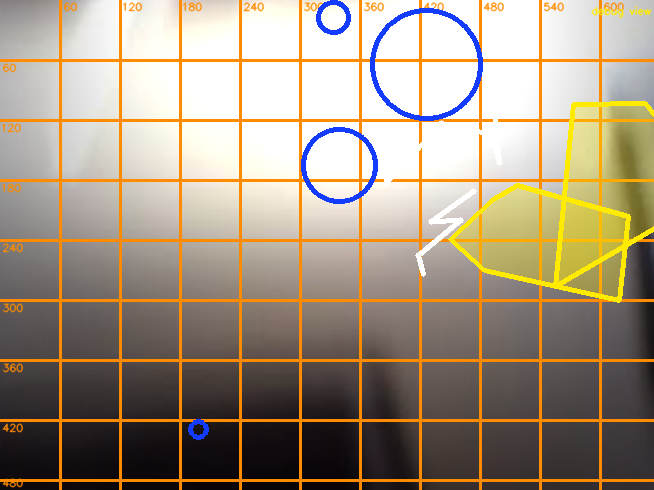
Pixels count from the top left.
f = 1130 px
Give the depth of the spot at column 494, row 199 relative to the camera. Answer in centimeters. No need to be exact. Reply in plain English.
In this image, the depth of the spot at column 494, row 199 is roughly 4 centimetres.

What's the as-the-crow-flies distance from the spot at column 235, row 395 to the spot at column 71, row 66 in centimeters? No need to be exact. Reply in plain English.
In the real scene, the spot at column 235, row 395 and the spot at column 71, row 66 are separated by 2 centimetres, point to point.

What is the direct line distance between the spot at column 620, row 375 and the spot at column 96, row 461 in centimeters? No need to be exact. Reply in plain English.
The real-world distance between the spot at column 620, row 375 and the spot at column 96, row 461 is approximately 2 centimetres.

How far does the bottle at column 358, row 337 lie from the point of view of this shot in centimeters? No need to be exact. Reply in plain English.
Seen from the camera, the bottle at column 358, row 337 lies at a depth of 4 centimetres.

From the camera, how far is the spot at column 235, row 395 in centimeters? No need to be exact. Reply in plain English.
The camera sees the spot at column 235, row 395 at a depth of 4 centimetres.

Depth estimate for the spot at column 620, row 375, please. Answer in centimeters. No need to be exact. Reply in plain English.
The spot at column 620, row 375 lies at roughly 5 centimetres from the camera.

